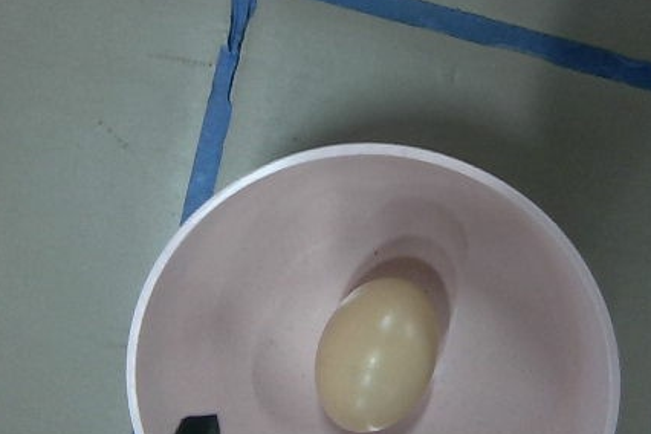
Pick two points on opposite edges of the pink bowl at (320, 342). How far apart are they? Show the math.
Real size ≈ 14.4 cm
Edge pixels: (130, 342), (615, 342)
Size in the image = 615 − 130 = 485 px
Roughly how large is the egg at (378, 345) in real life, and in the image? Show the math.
Real size ≈ 5.5 cm
Edge pixels: (357, 431), (396, 278)
Size in the image = √((396 − 357)² + (431 − 278)²) = 158 px
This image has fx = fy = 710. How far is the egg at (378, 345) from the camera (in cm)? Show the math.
Depth = focal length × real size ÷ size in the image = 710 × 5.5 ÷ 158 = 24.7 cm
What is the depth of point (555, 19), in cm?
26.3
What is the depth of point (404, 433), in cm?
27.6
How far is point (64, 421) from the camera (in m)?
0.297
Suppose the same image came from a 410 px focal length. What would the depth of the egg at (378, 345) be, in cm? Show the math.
Depth = focal length × real size ÷ size in the image = 410 × 5.5 ÷ 158 = 14.3 cm
